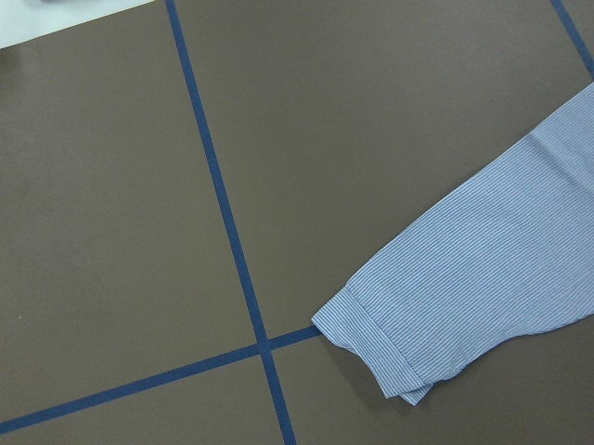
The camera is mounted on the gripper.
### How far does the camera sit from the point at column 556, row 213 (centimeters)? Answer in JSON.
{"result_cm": 40.9}

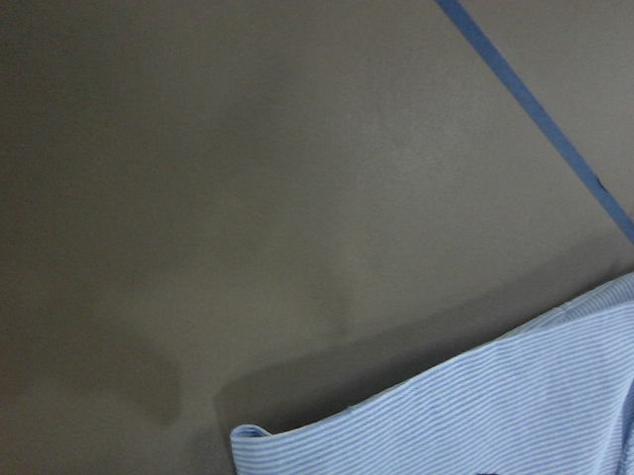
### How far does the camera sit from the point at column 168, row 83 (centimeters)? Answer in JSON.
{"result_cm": 16.2}

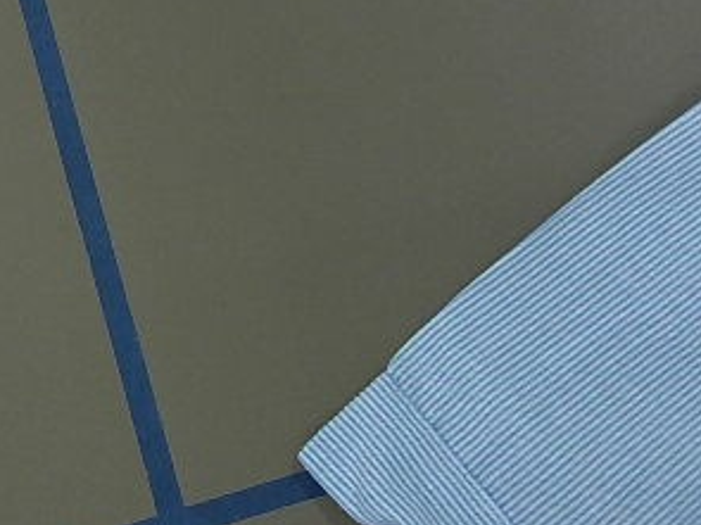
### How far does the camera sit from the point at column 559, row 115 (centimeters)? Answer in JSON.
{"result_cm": 42.3}

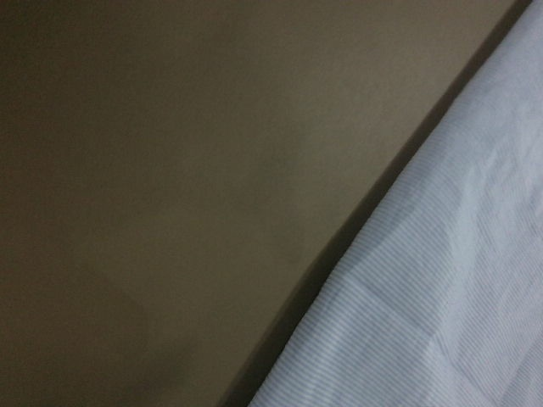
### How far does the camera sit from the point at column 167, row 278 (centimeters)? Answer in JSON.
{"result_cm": 16.3}

